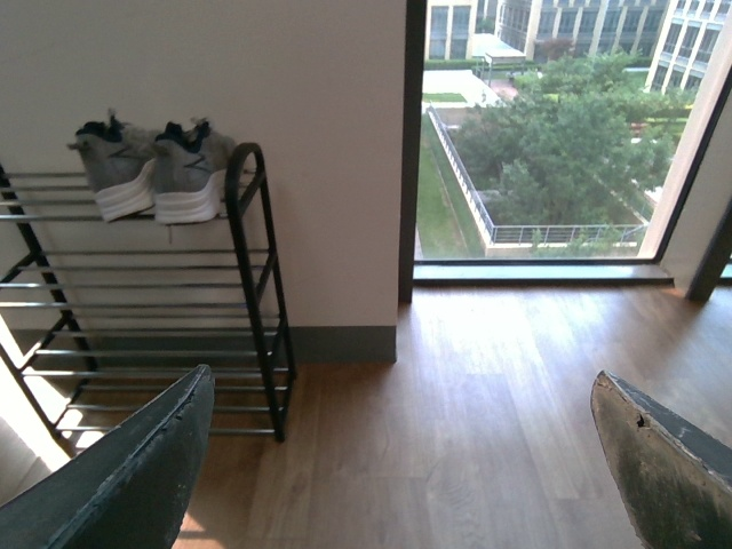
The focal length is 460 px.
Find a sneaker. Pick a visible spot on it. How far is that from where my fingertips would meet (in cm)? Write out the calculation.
Where the fingertips would meet: at (402, 382), depth ≈ 10.0 cm
Sneaker: at (191, 160), depth ≈ 63.6 cm
Ahead = object depth - fingertip depth = 63.6 - 10.0 = 53.6 cm
Right of the fingertips ≈ -25.3 cm
Down from the fingertips ≈ -19.0 cm
Straight-line distance = √(ahead² + right² + down²) = √(53.6² + (-25.3)² + (-19.0)²) = 62.2 cm
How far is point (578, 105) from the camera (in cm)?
117.5
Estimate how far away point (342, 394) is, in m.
1.035
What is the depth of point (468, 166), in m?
1.253
